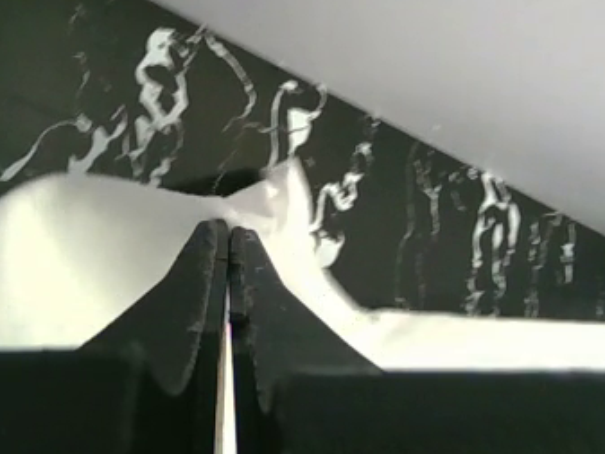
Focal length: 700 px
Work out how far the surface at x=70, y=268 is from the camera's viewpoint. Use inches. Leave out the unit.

10.2

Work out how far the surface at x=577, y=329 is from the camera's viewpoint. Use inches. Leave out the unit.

19.1

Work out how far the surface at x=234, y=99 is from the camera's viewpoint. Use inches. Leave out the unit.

12.4

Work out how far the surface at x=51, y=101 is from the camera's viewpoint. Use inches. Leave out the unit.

10.2

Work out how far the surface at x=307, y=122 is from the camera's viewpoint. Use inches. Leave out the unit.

13.5

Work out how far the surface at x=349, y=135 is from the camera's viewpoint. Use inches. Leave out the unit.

14.2

